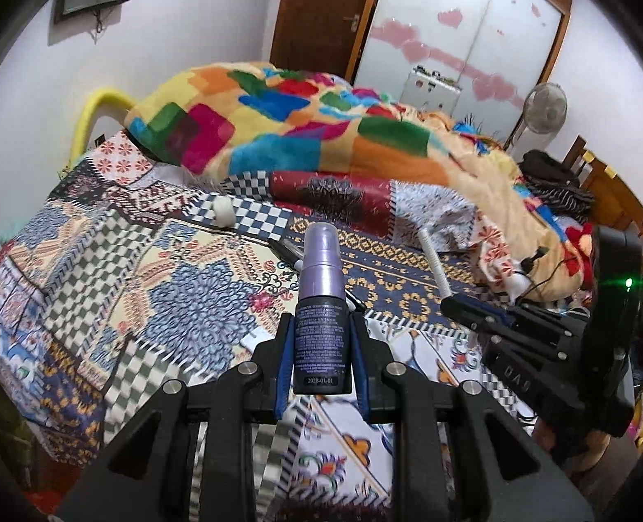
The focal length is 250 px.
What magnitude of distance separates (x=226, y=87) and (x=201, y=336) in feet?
1.939

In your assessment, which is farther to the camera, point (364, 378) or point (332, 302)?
point (332, 302)

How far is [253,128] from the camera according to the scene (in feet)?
1.548

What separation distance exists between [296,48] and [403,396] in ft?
9.346

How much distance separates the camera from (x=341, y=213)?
0.419 metres

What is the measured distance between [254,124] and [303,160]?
0.591 feet

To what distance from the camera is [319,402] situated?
0.681 feet

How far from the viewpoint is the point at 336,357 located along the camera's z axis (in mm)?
96

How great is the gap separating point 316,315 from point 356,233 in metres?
0.254

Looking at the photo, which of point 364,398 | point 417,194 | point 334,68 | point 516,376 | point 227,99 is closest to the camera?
point 364,398

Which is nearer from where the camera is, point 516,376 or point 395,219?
point 516,376

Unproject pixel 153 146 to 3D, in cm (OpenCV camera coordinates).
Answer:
(-40.7, -27.6, 46.2)

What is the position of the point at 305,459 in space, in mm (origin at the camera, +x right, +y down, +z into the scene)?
(-14, 176, 172)

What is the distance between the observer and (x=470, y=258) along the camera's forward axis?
0.396 meters

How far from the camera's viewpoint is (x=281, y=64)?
2.023 m

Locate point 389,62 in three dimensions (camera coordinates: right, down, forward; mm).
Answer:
(504, -1474, 1387)

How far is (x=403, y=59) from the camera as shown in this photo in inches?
52.89

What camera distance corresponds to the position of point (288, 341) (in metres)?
0.097

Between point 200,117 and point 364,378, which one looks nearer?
point 364,378

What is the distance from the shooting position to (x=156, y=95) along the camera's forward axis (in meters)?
0.460

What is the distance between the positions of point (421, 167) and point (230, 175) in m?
0.351

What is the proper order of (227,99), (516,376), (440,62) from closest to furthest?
(516,376), (227,99), (440,62)

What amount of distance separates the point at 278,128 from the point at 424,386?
538 mm
